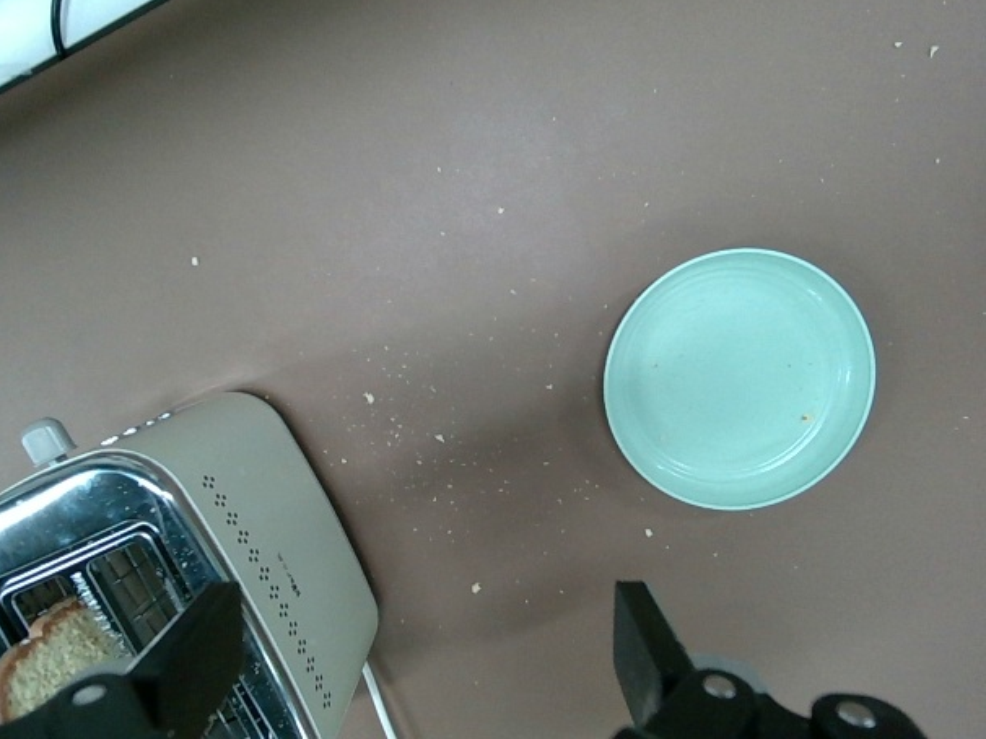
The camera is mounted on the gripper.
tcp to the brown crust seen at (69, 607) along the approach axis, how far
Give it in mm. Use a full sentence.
Ignoring sideways offset, the brown crust seen at (69, 607) is ahead of the fingertips along the gripper's axis by 183 millimeters.
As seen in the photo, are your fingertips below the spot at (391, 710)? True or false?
False.
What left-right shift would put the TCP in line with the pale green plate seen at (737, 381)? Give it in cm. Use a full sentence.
For the fingers to line up with the pale green plate seen at (737, 381), the hand should shift 21.5 centimeters right.
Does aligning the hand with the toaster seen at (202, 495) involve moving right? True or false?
False
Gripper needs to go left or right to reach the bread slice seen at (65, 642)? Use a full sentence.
The lateral correction needed for the bread slice seen at (65, 642) is to the left.
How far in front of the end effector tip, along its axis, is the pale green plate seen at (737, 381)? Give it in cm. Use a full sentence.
In the pointing direction, the distance still to close between the jaws and the pale green plate seen at (737, 381) is 32.2 centimeters.
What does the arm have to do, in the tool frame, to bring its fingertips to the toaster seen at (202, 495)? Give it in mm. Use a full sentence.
Measured from the fingertips in the end effector's frame, the toaster seen at (202, 495) lies 144 millimeters left, 35 millimeters down and 194 millimeters forward.
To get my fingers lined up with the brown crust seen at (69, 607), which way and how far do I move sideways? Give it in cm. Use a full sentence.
To line the gripper up with the brown crust seen at (69, 607), it needs to move 21.9 centimeters left.
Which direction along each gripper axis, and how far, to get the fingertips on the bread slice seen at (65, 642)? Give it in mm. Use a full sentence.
The fingertips will meet the bread slice seen at (65, 642) after a gripper-frame move of 218 millimeters left, 116 millimeters down and 178 millimeters forward.
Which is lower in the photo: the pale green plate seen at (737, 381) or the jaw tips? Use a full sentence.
In the photo, the jaw tips appear lower than the pale green plate seen at (737, 381).
